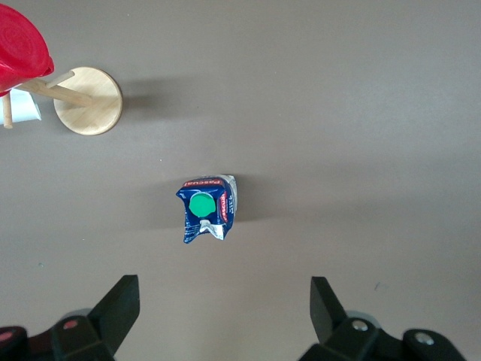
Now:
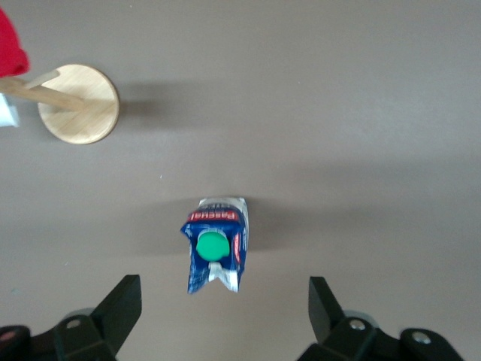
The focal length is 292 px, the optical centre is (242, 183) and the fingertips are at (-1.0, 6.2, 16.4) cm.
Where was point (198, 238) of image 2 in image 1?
[190, 199]
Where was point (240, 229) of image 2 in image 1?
[224, 193]
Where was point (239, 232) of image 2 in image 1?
[225, 197]
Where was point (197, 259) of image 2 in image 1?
[190, 216]
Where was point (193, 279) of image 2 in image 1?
[188, 231]
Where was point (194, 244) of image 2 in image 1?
[187, 204]
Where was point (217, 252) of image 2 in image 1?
[205, 209]
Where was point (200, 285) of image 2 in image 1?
[193, 236]
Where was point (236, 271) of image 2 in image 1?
[222, 225]
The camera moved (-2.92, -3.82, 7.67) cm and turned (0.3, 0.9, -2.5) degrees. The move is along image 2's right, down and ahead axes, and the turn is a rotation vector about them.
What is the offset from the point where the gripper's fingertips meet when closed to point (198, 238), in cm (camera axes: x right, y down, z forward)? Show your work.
Same point in image 1: (190, 199)
Lens distortion: small
Corrected for the turn = (190, 199) rotated by (-0.3, -0.9, 2.5) degrees = (185, 198)
Shift in y = 198 - 238 = -40 px
Pixels from centre = 198 - 183 = 15 px
Depth = (focal length * move down - pixels from centre * move ahead) / shift = (292 * (-3.82) - 15 * 7.67) / (-40) = (-1115.44 - 115.05) / (-40) = -1230.49 / (-40) = 30.8 cm
Right of the camera = (x - centre x) * depth / focal length = (198 - 242) * 30.8 / 292 = -4.6 cm
Down from the camera = (y - centre y) * depth / focal length = (238 - 183) * 30.8 / 292 = 5.8 cm
Offset = (right, down, depth) - fingertips = (-4.6, 5.8, 30.8) - (-1.0, 6.2, 16.4) = (-3.6, -0.4, 14.4) cm
Is that point where the fingertips would close? no
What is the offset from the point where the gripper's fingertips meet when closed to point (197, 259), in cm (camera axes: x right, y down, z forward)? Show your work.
Same point in image 1: (190, 216)
Lens distortion: small
Corrected for the turn = (190, 216) rotated by (-0.3, -0.9, 2.5) degrees = (184, 215)
Shift in y = 215 - 259 = -44 px
Pixels from centre = 215 - 183 = 32 px
Depth = (focal length * move down - pixels from centre * move ahead) / shift = (292 * (-3.82) - 32 * 7.67) / (-44) = (-1115.44 - 245.44) / (-44) = -1360.88 / (-44) = 30.9 cm
Right of the camera = (x - centre x) * depth / focal length = (197 - 242) * 30.9 / 292 = -4.8 cm
Down from the camera = (y - centre y) * depth / focal length = (259 - 183) * 30.9 / 292 = 8.0 cm
Offset = (right, down, depth) - fingertips = (-4.8, 8.0, 30.9) - (-1.0, 6.2, 16.4) = (-3.8, 1.8, 14.5) cm
Is that point where the fingertips would close? no
